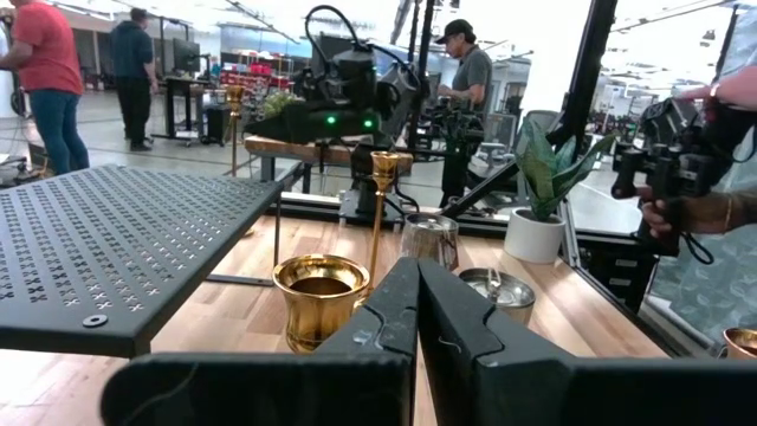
Please tell me the depth of the wide brass cup at (322, 282) as seen from the camera. Measure in mm. Tell me briefly. -> 381 millimeters or so.
Lateral offset direction of the wide brass cup at (322, 282) relative to the TCP: left or right? Answer in a sentence. -> I'm going with left.
